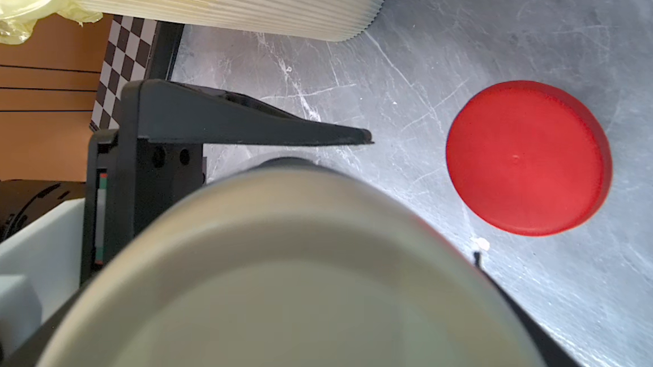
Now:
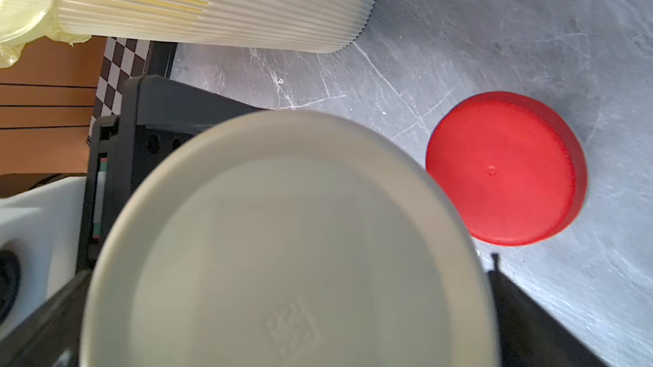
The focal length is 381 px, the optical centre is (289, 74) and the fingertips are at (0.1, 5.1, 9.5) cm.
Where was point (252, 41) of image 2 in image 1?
[263, 25]
